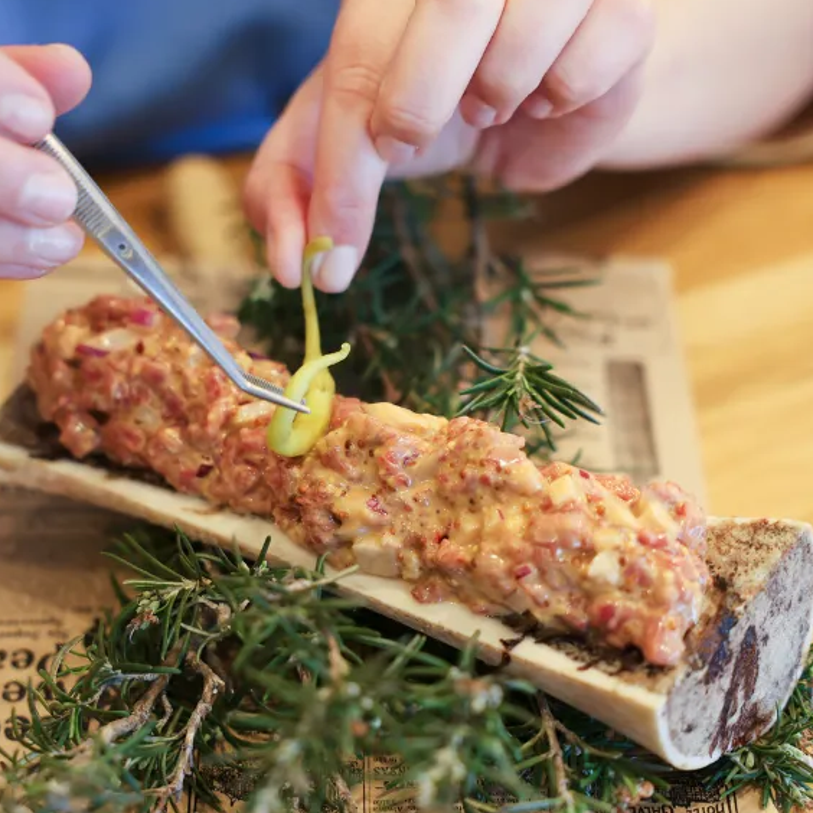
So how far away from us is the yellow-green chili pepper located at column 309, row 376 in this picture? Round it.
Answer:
36 centimeters
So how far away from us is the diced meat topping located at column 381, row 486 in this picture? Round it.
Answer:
36 centimeters
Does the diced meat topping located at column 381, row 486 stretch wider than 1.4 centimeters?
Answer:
Yes
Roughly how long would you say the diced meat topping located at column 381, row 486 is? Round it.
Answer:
15 centimeters
